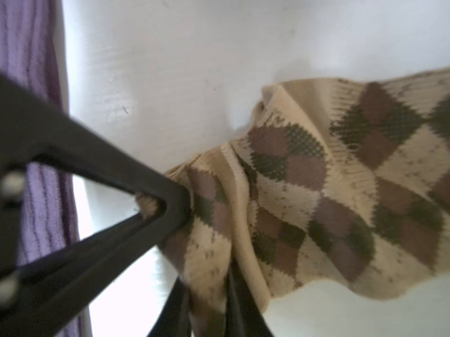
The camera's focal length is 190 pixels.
The beige argyle sock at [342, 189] sits on which side of the fingers, left or right? right
Suppose you drive the end effector forward by 2 cm. Would you still come up short of the beige argyle sock? Reply YES or NO. NO
How much up or down, in gripper terms, separates the jaws' aim from the beige argyle sock? 3.9 cm up
